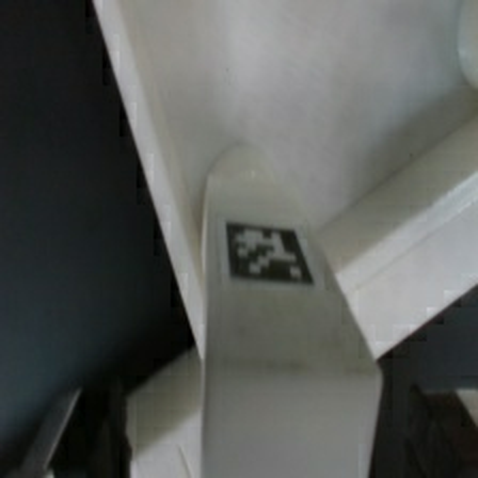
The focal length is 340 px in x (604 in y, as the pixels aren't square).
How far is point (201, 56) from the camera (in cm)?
13.3
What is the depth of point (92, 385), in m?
0.157
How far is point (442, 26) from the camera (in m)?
0.140
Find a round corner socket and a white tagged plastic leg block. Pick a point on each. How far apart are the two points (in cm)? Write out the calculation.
Round corner socket: at (464, 41), depth ≈ 13.8 cm
White tagged plastic leg block: at (293, 385), depth ≈ 5.9 cm
Difference across the image ≈ 10.1 cm
Depth difference = 13.8 - 5.9 = 7.9 cm
Distance = √(difference across the image² + depth difference²) = √(10.1² + 7.9²) = 12.8 cm
